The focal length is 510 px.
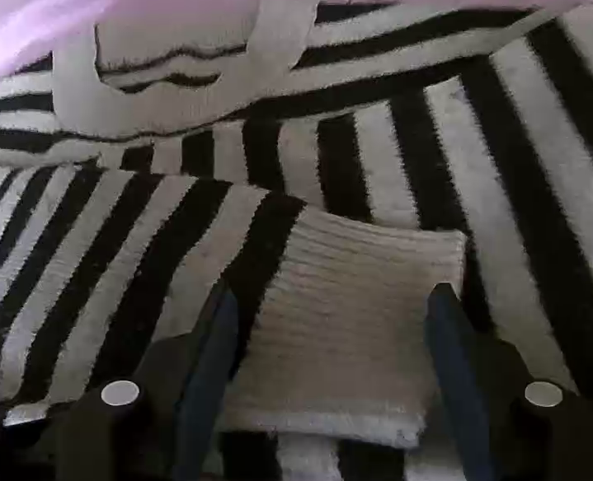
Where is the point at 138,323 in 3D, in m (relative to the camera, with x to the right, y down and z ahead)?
(-0.044, 0.024, 0.137)

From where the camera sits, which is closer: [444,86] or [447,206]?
[447,206]

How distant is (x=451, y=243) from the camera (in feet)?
0.43

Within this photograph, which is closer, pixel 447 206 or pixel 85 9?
pixel 447 206

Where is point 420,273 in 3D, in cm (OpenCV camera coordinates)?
(3.1, 0.9, 12.8)

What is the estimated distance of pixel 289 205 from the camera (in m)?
0.15

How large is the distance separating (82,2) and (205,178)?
0.22 metres

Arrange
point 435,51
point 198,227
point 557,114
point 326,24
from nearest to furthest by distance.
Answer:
point 557,114, point 198,227, point 435,51, point 326,24

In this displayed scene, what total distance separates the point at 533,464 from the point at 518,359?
0.03 m

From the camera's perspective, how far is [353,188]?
0.15m

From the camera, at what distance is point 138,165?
0.20m

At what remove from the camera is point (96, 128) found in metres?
0.23

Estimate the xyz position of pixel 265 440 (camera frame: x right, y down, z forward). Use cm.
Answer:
(-0.8, 4.7, 11.3)

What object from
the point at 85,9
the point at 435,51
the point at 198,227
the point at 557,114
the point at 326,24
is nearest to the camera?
the point at 557,114

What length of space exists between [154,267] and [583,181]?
12.4 centimetres

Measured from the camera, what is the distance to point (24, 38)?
0.976 ft

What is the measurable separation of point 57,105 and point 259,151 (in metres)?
0.14

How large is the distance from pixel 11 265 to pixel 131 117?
9.3 cm

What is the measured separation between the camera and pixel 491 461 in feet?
0.22

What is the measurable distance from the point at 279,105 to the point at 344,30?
0.05 m

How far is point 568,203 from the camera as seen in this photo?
0.385 ft

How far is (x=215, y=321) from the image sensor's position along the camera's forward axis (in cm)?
10.6

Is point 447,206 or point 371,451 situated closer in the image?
point 371,451
